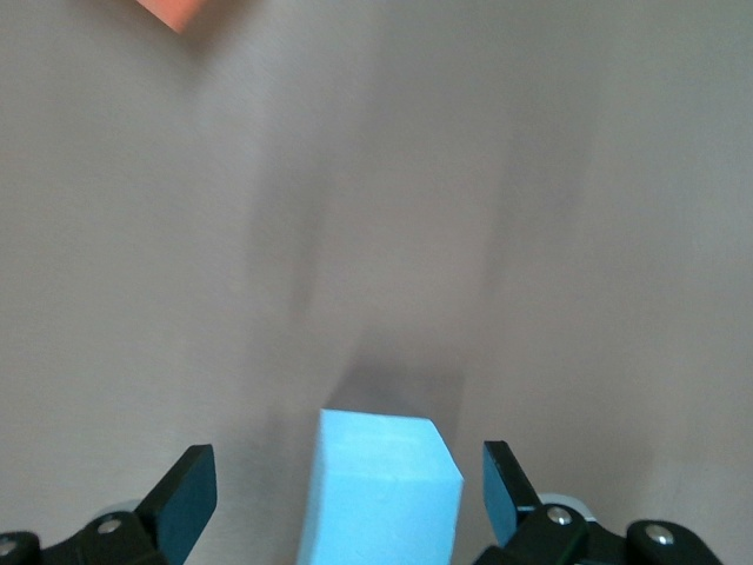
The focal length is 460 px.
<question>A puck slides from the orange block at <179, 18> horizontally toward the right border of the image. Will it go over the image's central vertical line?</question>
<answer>yes</answer>
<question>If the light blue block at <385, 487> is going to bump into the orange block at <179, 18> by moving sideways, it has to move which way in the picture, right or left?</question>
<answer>left</answer>
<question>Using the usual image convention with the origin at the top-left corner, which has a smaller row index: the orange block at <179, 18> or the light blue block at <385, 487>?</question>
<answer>the orange block</answer>
